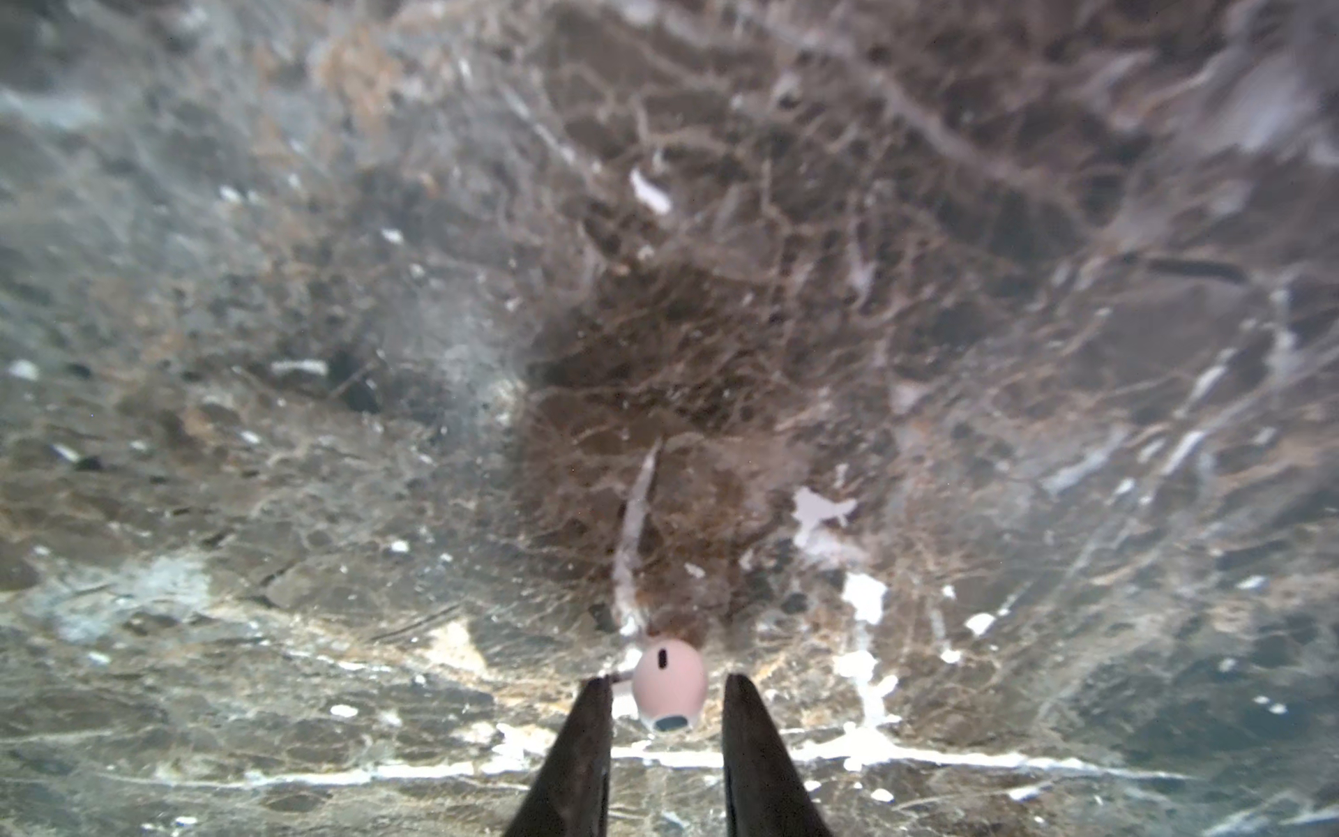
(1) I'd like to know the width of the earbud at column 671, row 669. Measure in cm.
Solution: 1.4 cm
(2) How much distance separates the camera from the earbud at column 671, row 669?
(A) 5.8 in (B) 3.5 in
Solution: B
